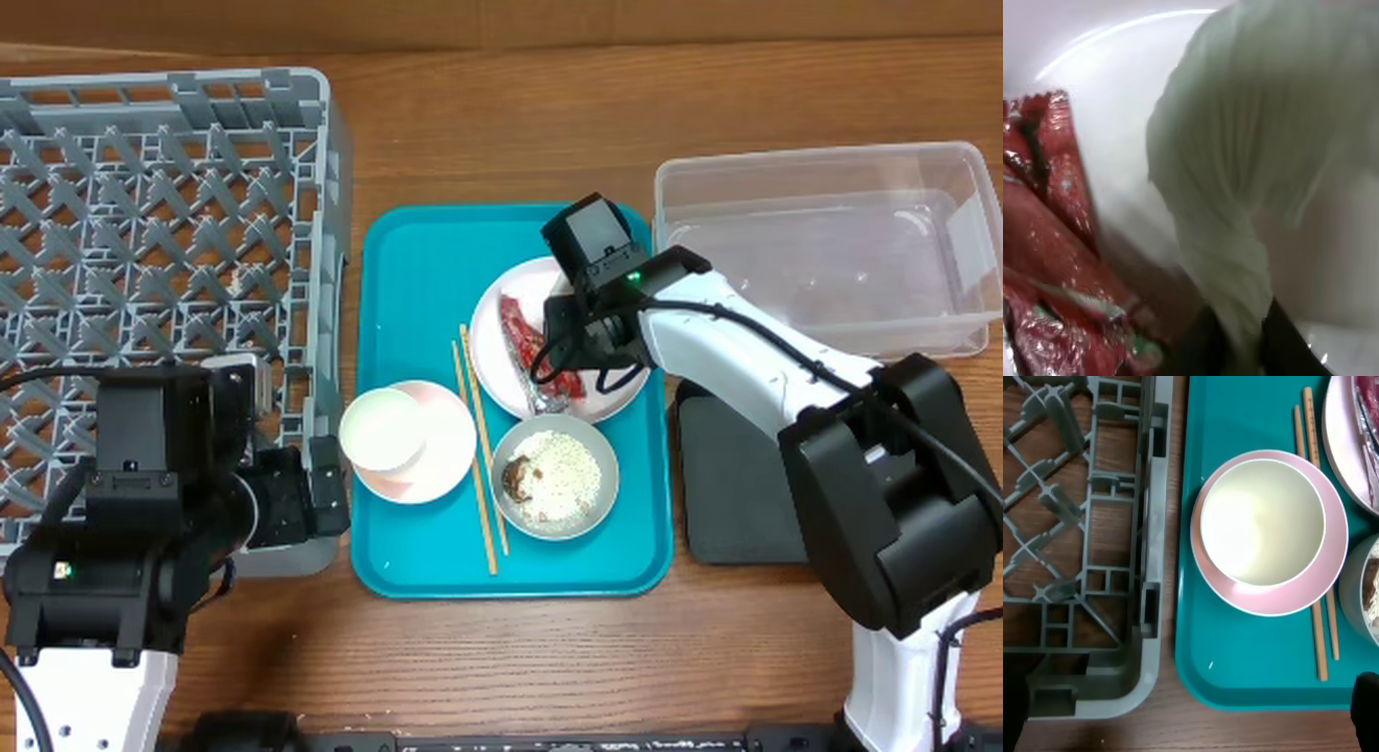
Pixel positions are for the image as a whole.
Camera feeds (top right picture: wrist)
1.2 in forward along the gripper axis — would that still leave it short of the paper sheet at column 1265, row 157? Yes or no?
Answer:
no
